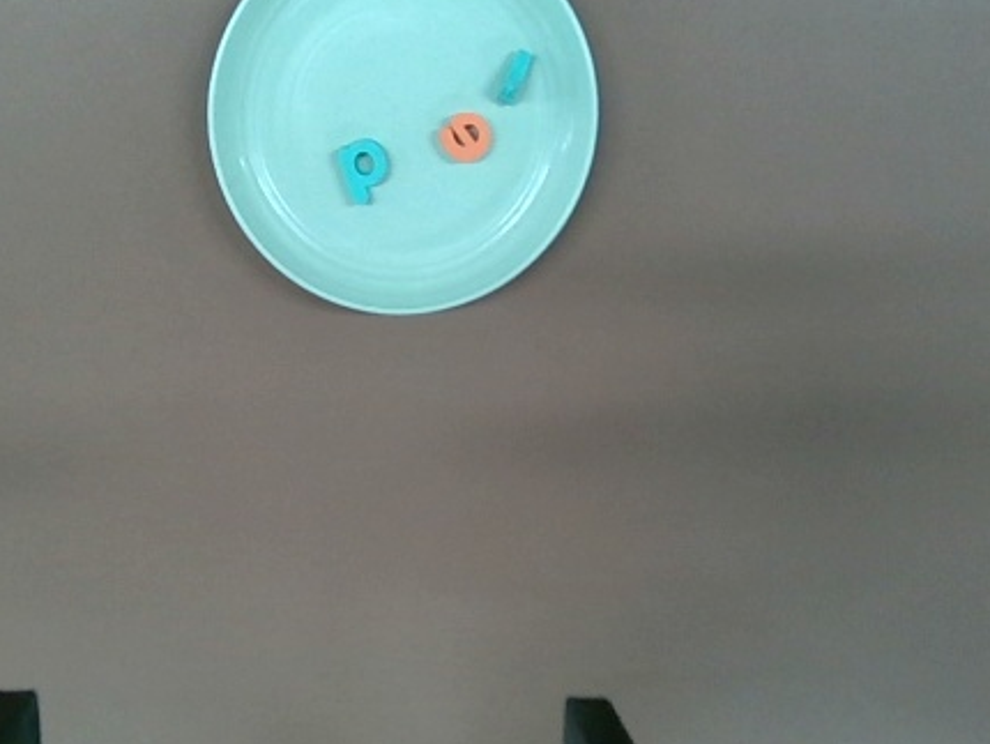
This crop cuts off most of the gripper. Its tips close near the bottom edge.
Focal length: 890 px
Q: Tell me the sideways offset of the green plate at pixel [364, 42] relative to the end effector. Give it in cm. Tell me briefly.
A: About 1.1 centimetres right.
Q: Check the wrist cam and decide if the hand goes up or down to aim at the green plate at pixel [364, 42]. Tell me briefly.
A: Needs to go up.
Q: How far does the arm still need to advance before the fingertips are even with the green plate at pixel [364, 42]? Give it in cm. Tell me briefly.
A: Around 32.1 centimetres forward.
